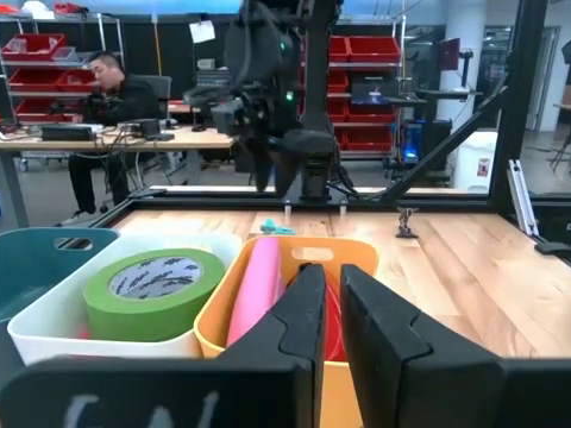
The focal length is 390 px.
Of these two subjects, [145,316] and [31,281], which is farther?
[31,281]

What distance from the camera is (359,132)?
421.4 centimetres

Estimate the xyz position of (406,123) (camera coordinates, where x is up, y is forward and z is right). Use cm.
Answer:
(84.8, 355.5, 112.7)

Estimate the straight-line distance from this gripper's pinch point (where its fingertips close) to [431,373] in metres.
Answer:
0.058

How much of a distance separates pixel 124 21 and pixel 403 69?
3.044 meters

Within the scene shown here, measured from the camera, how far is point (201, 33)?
4.249 meters

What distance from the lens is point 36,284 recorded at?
47.4 cm

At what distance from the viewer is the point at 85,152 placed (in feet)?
7.222

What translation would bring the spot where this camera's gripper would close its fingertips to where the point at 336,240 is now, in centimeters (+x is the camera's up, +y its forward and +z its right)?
(-1.0, 32.8, 4.4)

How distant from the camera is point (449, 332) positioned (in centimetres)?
6.5

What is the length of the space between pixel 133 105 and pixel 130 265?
7.623 ft

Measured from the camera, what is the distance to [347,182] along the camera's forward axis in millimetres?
800

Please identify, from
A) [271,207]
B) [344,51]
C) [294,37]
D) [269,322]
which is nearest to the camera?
[269,322]

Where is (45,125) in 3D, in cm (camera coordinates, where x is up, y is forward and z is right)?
(47.6, 210.8, -128.8)

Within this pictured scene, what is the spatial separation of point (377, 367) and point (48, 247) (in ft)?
1.638

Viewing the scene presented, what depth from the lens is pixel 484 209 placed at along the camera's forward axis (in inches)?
29.63

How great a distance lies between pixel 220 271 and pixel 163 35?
459.3cm

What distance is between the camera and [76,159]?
102.80 inches

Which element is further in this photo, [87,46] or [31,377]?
[87,46]

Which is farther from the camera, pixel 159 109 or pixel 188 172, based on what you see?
pixel 188 172

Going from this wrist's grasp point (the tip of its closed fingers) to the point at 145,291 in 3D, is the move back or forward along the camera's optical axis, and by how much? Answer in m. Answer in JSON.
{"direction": "forward", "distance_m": 0.219}

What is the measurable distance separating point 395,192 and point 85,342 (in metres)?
0.630

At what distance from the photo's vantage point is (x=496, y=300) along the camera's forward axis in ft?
1.483

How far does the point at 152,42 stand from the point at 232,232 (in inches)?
170.29

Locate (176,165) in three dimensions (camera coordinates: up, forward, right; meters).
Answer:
(0.352, 2.854, -0.795)

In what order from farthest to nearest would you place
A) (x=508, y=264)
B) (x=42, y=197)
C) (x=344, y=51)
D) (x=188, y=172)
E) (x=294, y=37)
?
(x=344, y=51)
(x=42, y=197)
(x=188, y=172)
(x=508, y=264)
(x=294, y=37)

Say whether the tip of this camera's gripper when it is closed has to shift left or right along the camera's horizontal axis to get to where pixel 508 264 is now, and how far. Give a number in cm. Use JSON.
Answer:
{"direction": "right", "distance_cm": 30.9}
